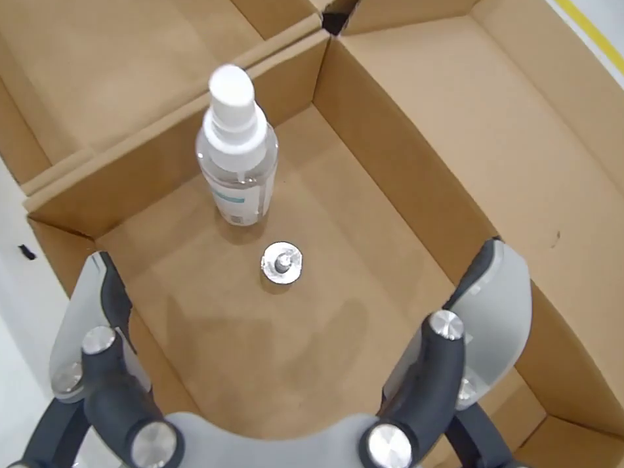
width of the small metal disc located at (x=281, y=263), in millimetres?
I'd put it at 25 millimetres.
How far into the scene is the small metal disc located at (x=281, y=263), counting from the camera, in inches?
That's 7.3 inches.
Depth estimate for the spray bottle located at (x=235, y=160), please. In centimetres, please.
Close to 13.3 centimetres.
